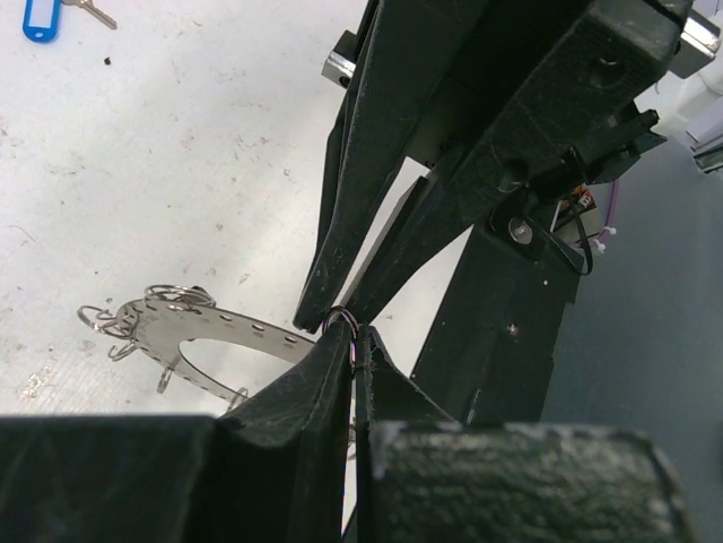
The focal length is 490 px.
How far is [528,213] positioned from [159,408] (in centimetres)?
39.1

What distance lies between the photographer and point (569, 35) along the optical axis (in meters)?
0.100

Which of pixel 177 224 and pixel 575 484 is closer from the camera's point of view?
pixel 575 484

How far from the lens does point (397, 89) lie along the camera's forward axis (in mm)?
120

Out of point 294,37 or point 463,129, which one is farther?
point 294,37

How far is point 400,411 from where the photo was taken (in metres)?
0.082

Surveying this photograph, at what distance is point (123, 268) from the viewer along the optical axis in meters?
0.342

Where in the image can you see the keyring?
(207,326)

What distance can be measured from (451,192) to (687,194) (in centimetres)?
69.7

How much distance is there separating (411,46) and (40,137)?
337 millimetres

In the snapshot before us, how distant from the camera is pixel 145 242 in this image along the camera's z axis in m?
0.353

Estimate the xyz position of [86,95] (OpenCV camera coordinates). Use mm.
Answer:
(-207, -132, 370)

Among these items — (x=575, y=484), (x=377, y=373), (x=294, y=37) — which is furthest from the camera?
(x=294, y=37)

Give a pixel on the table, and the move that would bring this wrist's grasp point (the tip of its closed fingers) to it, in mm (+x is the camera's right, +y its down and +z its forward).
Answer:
[179, 147], offset (-141, -116, 238)

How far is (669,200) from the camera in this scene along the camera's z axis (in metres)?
0.646

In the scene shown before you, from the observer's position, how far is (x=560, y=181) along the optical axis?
498mm

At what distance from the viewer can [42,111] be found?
35.4cm

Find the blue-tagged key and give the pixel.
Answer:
(41, 18)

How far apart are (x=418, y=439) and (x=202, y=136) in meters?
0.407

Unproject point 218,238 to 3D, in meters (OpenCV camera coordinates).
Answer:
(-0.109, -0.025, 0.376)
